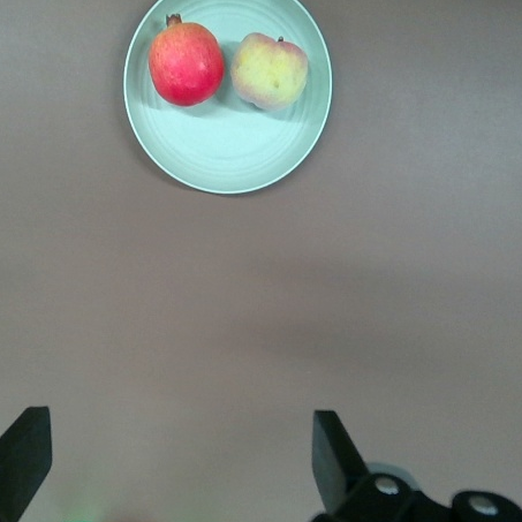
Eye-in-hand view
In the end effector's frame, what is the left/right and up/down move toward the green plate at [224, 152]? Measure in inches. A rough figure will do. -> The alignment correction needed for the green plate at [224, 152] in the gripper frame is 1 in to the right and 5 in up.
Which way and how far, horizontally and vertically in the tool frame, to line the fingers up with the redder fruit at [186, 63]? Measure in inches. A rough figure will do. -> It's 1 in to the left and 8 in up in the gripper's frame.
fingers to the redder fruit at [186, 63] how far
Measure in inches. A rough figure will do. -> Around 14 in to the redder fruit at [186, 63].
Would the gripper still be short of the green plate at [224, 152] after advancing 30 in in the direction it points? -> Nope.
